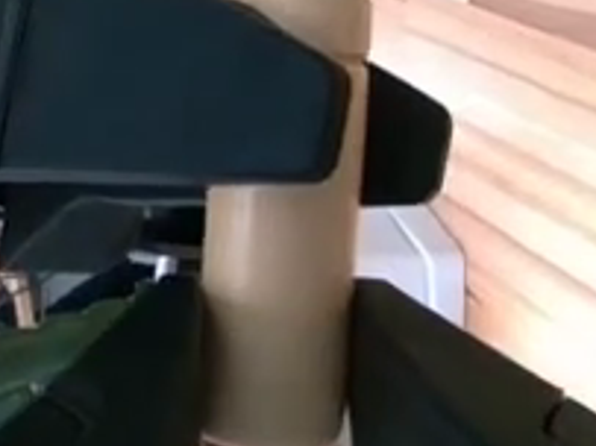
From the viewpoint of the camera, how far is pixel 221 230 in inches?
3.87

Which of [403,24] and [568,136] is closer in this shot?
[568,136]

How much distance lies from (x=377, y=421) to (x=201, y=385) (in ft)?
0.069

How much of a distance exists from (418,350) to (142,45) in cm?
4.0

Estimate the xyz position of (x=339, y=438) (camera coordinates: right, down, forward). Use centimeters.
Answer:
(0.4, 2.3, 10.7)

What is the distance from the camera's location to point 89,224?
5.95 inches

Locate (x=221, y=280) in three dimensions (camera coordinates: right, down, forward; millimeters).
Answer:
(-8, 6, 99)

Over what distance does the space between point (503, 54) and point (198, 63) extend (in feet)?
1.362

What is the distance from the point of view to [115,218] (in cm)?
15.4

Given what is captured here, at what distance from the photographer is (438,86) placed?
538 millimetres

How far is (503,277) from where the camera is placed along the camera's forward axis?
536mm

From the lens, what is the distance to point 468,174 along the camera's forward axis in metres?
0.539

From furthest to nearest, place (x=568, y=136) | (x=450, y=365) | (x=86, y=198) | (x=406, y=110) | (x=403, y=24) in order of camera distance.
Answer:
(x=403, y=24) > (x=568, y=136) > (x=86, y=198) > (x=406, y=110) > (x=450, y=365)

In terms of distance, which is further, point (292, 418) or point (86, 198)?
point (86, 198)

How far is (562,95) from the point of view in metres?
0.462

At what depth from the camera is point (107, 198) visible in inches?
5.73

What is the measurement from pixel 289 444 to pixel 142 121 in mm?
37

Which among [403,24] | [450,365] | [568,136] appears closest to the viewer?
[450,365]

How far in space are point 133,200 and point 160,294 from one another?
0.184 ft

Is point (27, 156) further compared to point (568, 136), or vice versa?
point (568, 136)

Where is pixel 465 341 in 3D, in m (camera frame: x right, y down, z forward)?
(0.015, 0.011, 0.088)

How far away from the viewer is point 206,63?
3.66 inches

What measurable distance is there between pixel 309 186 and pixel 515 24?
0.404 meters
